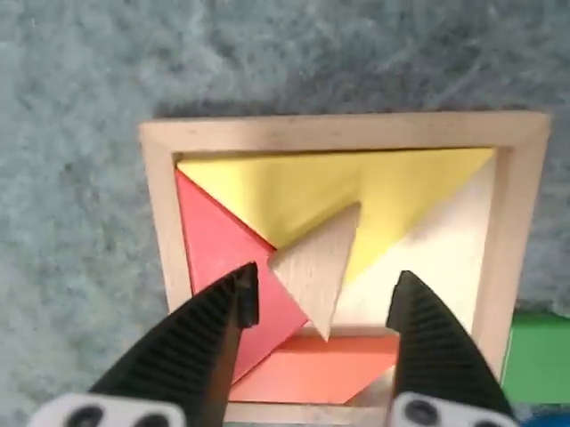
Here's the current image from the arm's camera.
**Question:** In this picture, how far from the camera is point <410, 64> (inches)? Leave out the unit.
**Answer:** 4.7

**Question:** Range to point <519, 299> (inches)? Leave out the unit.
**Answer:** 5.8

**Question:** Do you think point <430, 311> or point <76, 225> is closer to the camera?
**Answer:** point <430, 311>

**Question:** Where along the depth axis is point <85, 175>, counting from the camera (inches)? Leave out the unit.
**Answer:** 5.6

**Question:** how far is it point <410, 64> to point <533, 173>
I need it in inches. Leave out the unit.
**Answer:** 1.9

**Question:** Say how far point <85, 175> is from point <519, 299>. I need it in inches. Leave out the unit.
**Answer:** 6.3

